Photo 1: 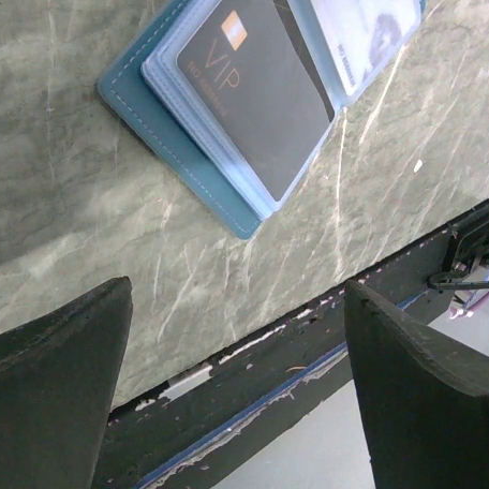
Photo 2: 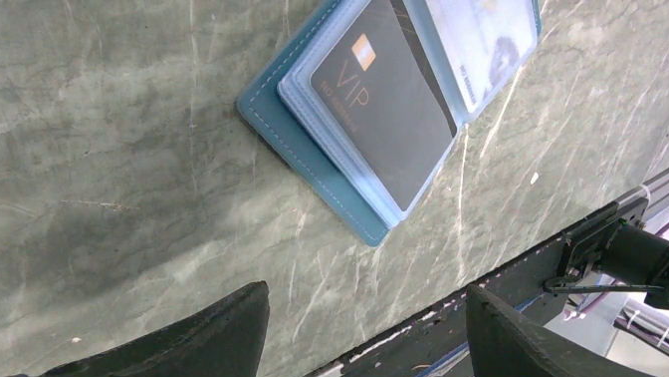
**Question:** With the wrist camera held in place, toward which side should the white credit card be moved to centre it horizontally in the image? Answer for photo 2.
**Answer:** left

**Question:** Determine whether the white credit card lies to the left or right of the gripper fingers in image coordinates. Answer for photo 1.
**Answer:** right

